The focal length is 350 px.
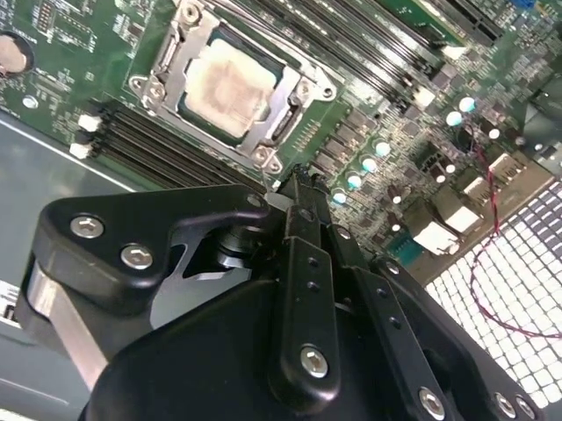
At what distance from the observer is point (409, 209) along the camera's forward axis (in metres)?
0.231

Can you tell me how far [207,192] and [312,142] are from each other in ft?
0.400

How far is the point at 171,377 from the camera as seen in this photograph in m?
0.055

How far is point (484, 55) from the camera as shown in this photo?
7.08 inches

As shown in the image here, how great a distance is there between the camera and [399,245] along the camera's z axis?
0.802 feet

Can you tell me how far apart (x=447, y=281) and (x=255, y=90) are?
0.158 metres

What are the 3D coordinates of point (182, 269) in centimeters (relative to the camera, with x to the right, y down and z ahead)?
(-2.7, 1.7, 9.5)

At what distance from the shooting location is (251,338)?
69 millimetres

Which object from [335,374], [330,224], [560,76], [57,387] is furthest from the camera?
[57,387]

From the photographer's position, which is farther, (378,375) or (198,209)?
(198,209)

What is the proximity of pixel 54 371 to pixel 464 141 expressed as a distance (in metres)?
0.335

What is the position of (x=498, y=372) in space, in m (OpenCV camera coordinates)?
(0.055, 0.041, 0.087)

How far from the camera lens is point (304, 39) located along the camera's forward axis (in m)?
0.180

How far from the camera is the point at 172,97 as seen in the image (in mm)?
196

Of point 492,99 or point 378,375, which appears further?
point 492,99

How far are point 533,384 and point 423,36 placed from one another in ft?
0.539

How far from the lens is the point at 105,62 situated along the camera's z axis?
0.636 feet

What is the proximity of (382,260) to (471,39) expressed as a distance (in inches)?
5.28

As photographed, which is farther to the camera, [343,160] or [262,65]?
[343,160]

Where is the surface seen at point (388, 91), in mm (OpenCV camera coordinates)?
(60, -64, 190)

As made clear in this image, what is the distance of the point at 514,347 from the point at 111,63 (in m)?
0.248

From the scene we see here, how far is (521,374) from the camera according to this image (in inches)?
5.76

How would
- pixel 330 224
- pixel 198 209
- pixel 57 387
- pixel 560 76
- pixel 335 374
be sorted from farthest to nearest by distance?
pixel 57 387 > pixel 560 76 > pixel 330 224 > pixel 198 209 > pixel 335 374
